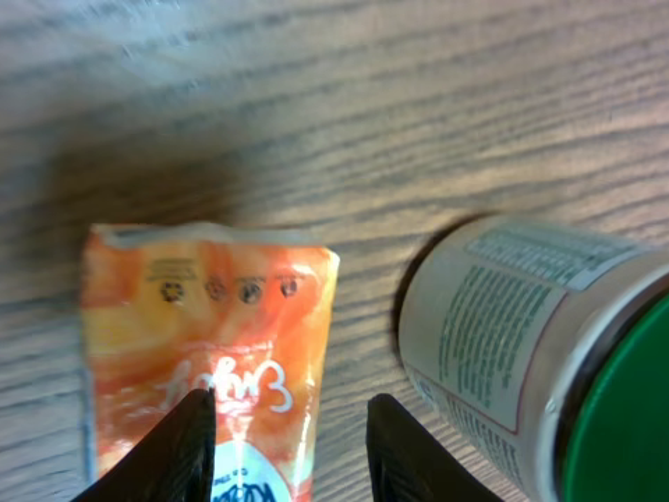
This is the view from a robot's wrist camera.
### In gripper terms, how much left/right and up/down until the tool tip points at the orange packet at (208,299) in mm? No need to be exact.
17 left, then 26 up

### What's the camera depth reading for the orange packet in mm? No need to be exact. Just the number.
87

